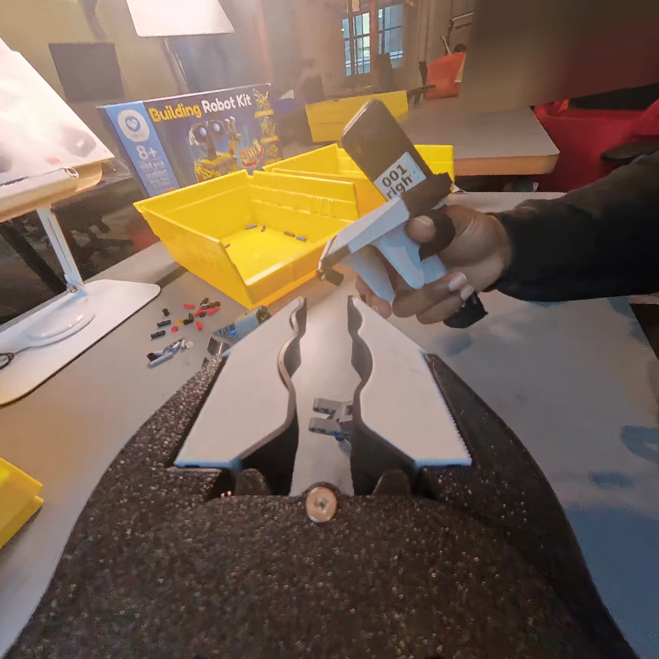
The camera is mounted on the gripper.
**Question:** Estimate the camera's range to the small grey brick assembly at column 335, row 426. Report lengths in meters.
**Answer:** About 0.190 m.

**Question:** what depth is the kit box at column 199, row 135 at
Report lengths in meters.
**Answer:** I'd say 0.545 m.

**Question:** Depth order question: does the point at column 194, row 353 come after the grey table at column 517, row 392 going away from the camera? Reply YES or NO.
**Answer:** YES

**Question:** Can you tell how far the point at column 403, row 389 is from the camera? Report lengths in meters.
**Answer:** About 0.083 m.

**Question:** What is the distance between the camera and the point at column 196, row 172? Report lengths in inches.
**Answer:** 22.5 in, roughly.

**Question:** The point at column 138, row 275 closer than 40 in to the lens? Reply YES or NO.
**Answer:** YES

